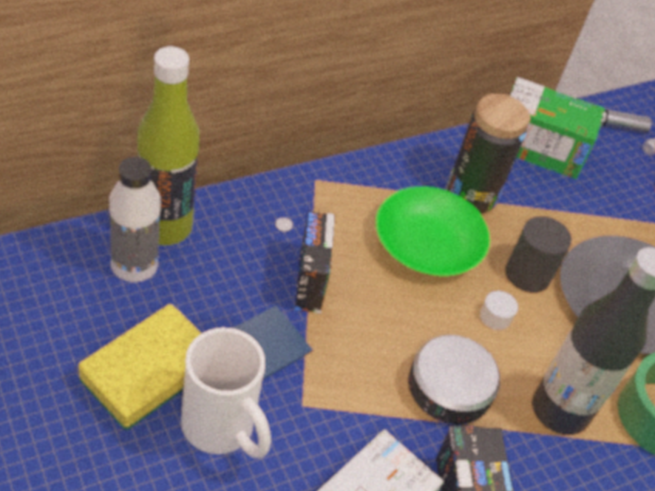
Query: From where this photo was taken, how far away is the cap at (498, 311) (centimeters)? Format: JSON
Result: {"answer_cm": 102.8}
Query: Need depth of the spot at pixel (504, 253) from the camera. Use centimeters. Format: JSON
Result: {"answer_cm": 111.0}
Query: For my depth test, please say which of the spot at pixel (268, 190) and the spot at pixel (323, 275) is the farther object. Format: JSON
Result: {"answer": "spot at pixel (268, 190)"}
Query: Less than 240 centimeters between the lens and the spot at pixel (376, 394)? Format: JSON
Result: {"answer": true}
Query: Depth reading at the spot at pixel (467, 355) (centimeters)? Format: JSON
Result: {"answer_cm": 97.1}
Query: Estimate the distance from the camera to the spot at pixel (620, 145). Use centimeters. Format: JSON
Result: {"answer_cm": 125.7}
